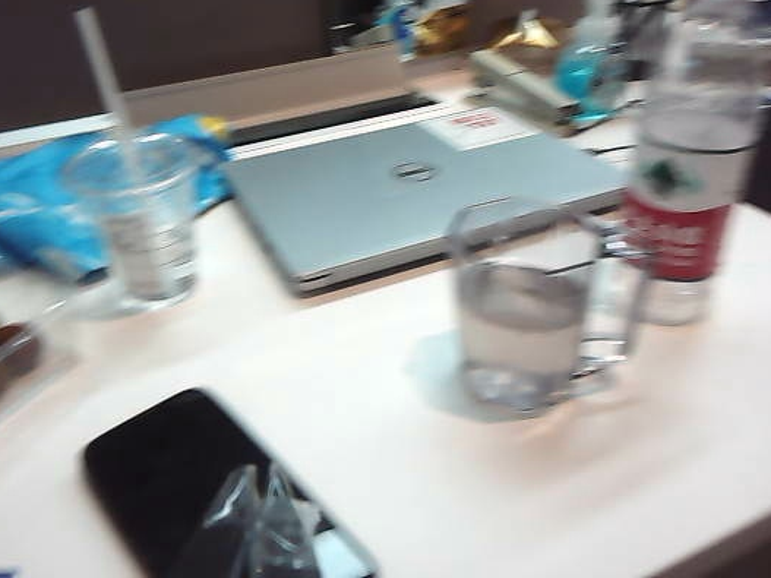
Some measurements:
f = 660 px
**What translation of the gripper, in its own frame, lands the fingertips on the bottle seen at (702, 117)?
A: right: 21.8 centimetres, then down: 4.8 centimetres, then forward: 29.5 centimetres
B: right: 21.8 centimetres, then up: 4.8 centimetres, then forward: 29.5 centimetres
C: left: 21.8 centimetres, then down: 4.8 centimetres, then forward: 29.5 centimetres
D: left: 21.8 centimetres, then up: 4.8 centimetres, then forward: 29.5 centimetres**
A

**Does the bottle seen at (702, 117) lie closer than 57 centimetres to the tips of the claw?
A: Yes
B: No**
A

